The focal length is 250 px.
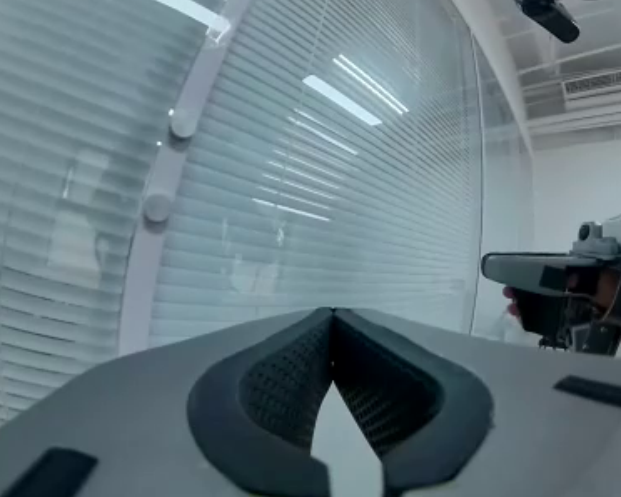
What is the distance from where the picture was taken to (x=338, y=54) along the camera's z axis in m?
0.413

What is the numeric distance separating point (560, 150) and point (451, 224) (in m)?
3.269

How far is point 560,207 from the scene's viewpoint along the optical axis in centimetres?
221.9

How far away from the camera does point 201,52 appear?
263mm

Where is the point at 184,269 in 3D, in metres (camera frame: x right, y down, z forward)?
(-0.158, 0.031, 0.311)

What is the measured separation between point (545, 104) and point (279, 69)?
3.948m

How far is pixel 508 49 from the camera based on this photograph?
5.956 feet

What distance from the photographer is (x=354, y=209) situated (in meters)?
0.485

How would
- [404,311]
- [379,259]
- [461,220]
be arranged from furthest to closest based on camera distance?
[461,220]
[404,311]
[379,259]

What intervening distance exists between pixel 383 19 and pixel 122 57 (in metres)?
0.657

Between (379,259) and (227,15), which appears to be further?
(379,259)

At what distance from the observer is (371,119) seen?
1.605ft

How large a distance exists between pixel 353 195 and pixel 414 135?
0.312 meters

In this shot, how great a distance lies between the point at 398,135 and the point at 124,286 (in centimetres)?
61.3

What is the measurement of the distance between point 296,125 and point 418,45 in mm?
625

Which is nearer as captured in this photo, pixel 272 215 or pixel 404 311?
pixel 272 215

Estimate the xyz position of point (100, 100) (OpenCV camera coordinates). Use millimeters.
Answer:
(-248, -153, 212)

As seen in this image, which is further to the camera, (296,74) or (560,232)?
(560,232)

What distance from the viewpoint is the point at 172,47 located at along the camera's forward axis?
0.241m

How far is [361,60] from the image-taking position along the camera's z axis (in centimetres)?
45.4

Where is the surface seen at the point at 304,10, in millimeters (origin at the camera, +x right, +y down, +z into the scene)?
(-21, -453, 349)

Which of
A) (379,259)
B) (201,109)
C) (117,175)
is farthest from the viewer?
(379,259)

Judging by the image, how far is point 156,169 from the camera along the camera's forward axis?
0.264 metres
